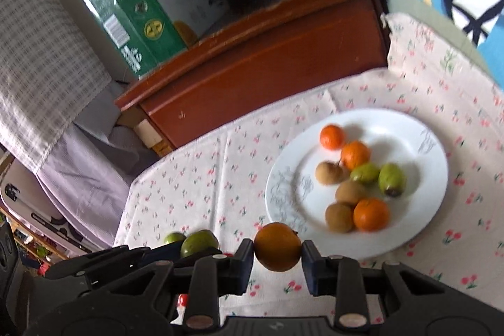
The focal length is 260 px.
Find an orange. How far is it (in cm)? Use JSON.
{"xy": [371, 213], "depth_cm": 21.2}
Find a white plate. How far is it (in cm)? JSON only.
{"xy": [297, 200], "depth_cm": 28.9}
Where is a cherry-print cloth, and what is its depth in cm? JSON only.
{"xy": [489, 243], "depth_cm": 16.3}
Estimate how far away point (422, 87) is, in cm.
30.5
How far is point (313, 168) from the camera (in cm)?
31.0
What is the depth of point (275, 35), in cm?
34.1
